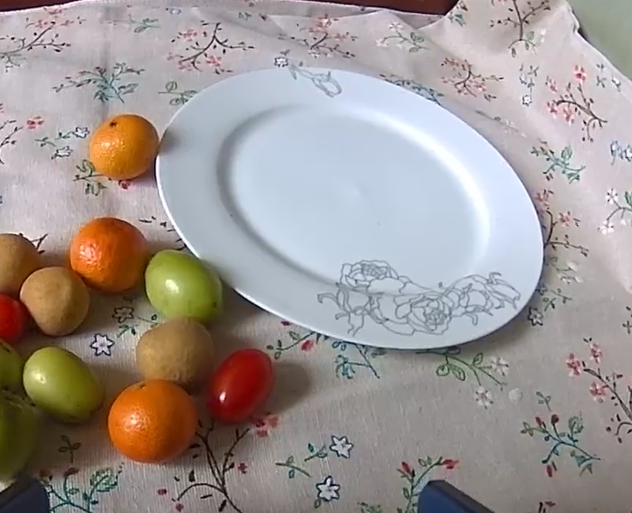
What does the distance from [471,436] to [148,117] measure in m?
0.237

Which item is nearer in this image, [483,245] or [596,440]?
[596,440]

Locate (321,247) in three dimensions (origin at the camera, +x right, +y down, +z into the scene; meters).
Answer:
(0.003, -0.004, 0.268)

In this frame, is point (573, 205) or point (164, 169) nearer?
point (164, 169)

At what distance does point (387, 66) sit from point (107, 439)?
327mm

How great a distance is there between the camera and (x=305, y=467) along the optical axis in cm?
19.8

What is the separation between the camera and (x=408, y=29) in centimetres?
43.1

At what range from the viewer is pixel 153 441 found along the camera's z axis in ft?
0.563

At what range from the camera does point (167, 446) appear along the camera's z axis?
17.4cm

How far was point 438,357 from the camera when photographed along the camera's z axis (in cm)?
24.8

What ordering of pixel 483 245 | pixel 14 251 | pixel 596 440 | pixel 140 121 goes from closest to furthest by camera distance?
pixel 14 251, pixel 596 440, pixel 140 121, pixel 483 245

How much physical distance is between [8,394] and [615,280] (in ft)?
1.041

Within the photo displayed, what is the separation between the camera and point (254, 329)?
9.11 inches

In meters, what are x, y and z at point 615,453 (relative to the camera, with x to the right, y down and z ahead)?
(0.144, 0.085, 0.233)

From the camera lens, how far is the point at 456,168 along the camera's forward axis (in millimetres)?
333

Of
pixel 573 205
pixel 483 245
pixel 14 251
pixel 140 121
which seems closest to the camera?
pixel 14 251

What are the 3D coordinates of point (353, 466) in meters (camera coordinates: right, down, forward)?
(0.015, 0.076, 0.202)

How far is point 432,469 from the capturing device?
8.21 inches

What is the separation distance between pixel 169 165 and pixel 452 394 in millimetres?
167

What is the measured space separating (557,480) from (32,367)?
21.3cm

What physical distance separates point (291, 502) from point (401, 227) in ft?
0.501

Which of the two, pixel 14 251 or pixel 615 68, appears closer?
pixel 14 251

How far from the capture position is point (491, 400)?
0.778ft
